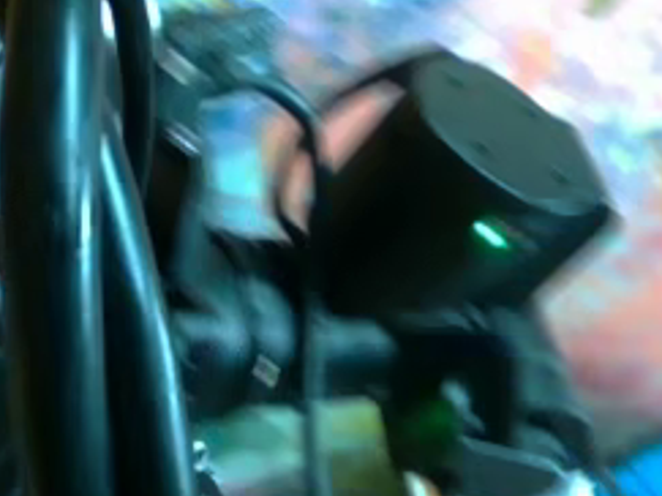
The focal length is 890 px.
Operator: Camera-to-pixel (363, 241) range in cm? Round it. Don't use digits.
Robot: Twenty-six centimetres.
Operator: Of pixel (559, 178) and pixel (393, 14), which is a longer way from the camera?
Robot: Pixel (393, 14).
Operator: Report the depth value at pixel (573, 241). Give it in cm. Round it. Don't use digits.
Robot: Twenty-six centimetres.
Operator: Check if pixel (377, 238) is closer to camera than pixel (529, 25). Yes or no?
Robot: Yes.
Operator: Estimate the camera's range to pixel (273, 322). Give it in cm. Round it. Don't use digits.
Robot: Twenty-six centimetres.
